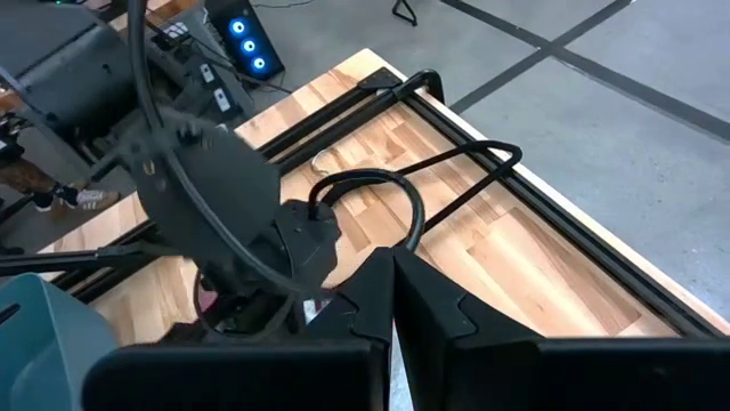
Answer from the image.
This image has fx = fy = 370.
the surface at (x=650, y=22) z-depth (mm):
1731
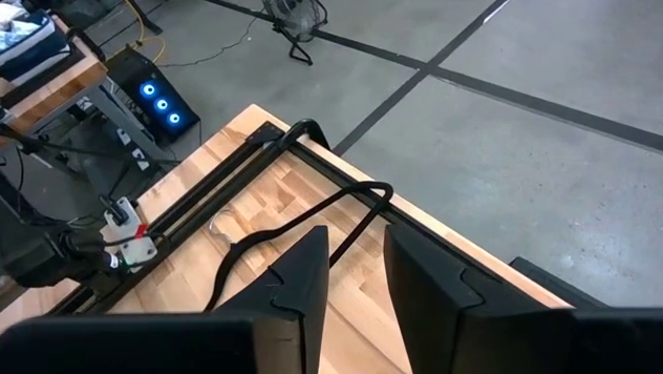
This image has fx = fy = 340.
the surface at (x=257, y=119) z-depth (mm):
717
